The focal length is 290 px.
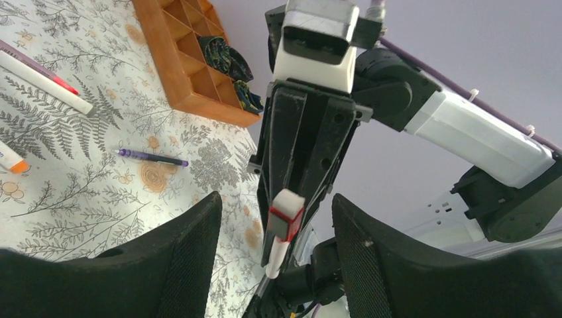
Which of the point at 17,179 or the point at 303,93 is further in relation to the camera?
the point at 17,179

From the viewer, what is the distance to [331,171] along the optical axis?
0.23 metres

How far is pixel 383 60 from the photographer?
10.73 inches

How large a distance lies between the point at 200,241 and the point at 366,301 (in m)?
0.06

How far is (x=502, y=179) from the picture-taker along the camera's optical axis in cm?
33.8

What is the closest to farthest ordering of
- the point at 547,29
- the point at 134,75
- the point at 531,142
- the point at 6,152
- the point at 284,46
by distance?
the point at 284,46, the point at 6,152, the point at 531,142, the point at 134,75, the point at 547,29

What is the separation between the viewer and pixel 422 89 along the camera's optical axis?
268 millimetres

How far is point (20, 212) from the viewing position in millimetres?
231

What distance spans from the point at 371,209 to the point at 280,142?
25.22 inches

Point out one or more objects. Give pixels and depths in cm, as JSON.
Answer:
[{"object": "red cap", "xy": [286, 215], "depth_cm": 13.1}, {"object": "purple pen", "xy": [151, 157], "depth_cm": 37.7}]

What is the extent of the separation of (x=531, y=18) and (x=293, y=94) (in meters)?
0.71

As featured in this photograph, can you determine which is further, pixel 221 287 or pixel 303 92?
pixel 221 287

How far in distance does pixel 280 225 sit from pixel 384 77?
0.19 meters

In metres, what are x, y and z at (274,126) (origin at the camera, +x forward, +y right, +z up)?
(0.202, -0.005, 0.025)

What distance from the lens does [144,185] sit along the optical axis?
0.36 meters

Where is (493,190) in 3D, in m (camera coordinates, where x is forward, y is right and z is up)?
(0.364, 0.272, -0.037)

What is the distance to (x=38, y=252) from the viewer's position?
0.23m

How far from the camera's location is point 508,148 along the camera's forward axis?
0.31 m
